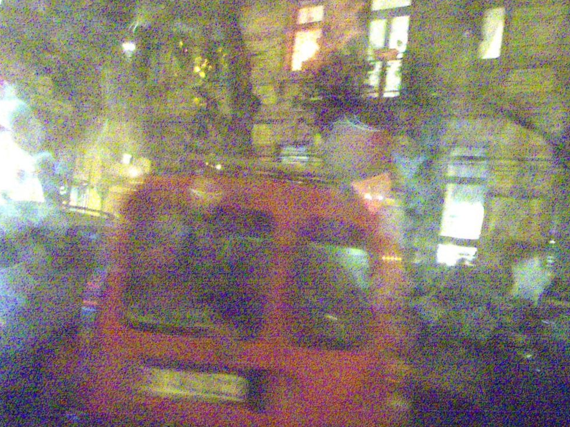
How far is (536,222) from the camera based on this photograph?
35.3ft

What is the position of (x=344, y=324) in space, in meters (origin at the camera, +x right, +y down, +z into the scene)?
(0.31, 0.55, 2.91)

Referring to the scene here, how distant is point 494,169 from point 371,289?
31.9 ft

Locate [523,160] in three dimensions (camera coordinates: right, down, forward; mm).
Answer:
(4401, -952, 10189)

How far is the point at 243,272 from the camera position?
8.27ft

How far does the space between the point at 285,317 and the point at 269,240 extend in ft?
1.10

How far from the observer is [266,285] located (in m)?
2.48

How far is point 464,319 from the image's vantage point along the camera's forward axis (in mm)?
7283

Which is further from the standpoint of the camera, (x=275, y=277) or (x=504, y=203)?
(x=504, y=203)

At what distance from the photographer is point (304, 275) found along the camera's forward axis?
251cm

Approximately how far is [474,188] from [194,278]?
1000 cm

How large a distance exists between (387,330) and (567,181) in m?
4.98

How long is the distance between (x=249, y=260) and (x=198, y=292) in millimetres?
584

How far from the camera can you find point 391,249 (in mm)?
2557

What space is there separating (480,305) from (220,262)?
18.0ft

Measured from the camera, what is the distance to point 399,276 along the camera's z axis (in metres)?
2.52

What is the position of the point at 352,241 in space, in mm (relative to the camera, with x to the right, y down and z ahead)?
(304, 118, 2543)

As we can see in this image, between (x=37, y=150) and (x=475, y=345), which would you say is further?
(x=37, y=150)

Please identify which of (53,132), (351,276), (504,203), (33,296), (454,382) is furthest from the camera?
(53,132)

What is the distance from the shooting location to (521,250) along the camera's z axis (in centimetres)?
1084

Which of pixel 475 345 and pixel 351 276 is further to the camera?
pixel 475 345

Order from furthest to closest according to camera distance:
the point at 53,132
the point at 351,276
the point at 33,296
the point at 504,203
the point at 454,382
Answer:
the point at 53,132
the point at 504,203
the point at 454,382
the point at 33,296
the point at 351,276

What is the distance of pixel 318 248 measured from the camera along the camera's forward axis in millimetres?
2526
